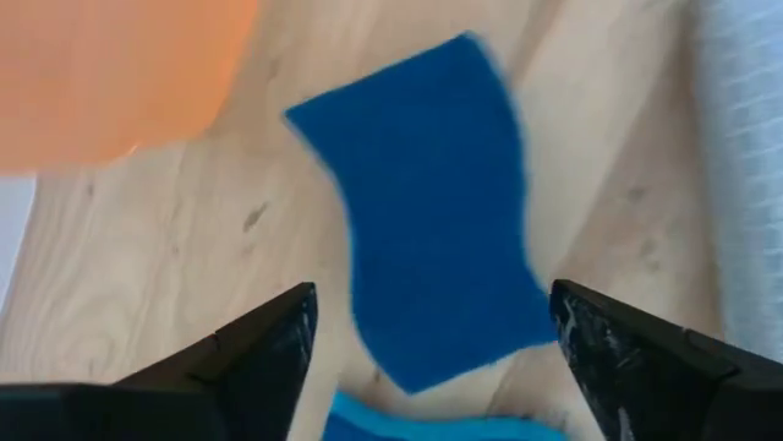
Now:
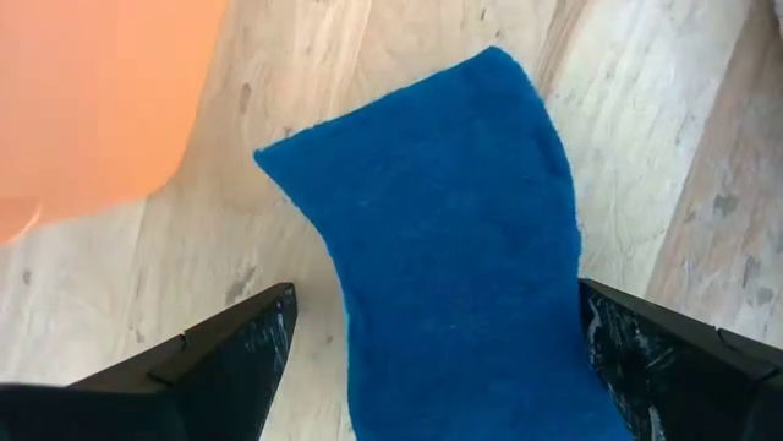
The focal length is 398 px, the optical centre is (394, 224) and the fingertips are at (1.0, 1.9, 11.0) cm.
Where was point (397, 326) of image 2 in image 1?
[388, 251]
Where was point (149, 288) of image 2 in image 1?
[185, 211]
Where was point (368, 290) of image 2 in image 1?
[366, 218]
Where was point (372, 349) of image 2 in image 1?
[368, 265]
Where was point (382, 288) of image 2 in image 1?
[376, 216]
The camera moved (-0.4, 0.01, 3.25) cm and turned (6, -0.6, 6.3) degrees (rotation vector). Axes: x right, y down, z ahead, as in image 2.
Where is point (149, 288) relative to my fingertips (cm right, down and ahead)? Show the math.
Match in image 1: (185, 211)
Lens distortion: small
Corrected for the turn = (185, 211) rotated by (-6, 0.6, -6.3) degrees = (191, 275)
Disparity in x = 191 - 149 = 42 px
Pixels from centre = 191 - 394 = -203 px
Depth = (focal length * move right - pixels from centre * move ahead) / disparity = (398 * (-0.4) - (-203) * 3.25) / 42 = (-159.2 - (-659.75)) / 42 = 500.55 / 42 = 11.9 cm
Right of the camera = (x - centre x) * depth / focal length = (149 - 394) * 11.9 / 398 = -7.3 cm
Down from the camera = (y - centre y) * depth / focal length = (288 - 224) * 11.9 / 398 = 1.9 cm
From the fingertips = (right, down, depth) - fingertips = (-7.3, 1.9, 11.9) - (1.0, 1.9, 11.0) = (-8.3, 0.0, 0.9) cm
Would the fingertips close on that exact spot? no
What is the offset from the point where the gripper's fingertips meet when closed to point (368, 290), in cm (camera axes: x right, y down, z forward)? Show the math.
Match in image 1: (366, 218)
Lens distortion: small, but the parallax is too slight for a reliable depth
Depth by eye: about 10.8 cm
Right of the camera = (x - centre x) * depth / focal length = (368 - 394) * 10.8 / 398 = -0.7 cm
Down from the camera = (y - centre y) * depth / focal length = (290 - 224) * 10.8 / 398 = 1.8 cm
From the fingertips = (right, down, depth) - fingertips = (-0.7, 1.8, 10.8) - (1.0, 1.9, 11.0) = (-1.7, -0.1, -0.2) cm
Would the fingertips close on that exact spot? yes
